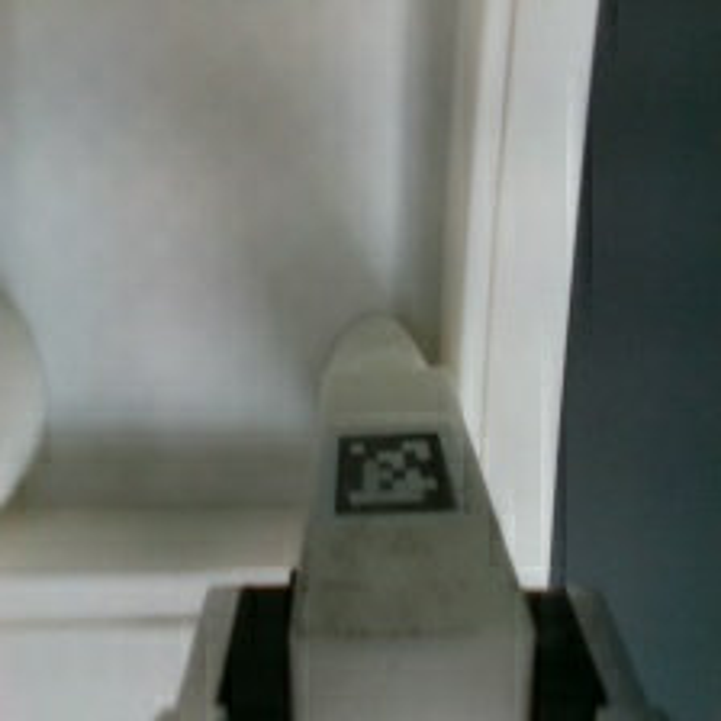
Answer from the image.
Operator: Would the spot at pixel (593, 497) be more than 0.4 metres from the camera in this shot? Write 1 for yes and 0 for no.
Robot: 0
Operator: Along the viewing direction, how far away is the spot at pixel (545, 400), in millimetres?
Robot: 135 millimetres, roughly.
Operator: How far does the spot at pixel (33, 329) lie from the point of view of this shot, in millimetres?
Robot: Roughly 146 millimetres.
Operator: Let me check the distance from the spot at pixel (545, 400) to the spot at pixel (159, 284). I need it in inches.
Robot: Straight line: 4.3 inches.
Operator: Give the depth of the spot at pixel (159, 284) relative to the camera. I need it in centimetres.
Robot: Looks like 14.7 centimetres.
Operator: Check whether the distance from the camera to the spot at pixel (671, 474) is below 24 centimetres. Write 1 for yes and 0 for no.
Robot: 1
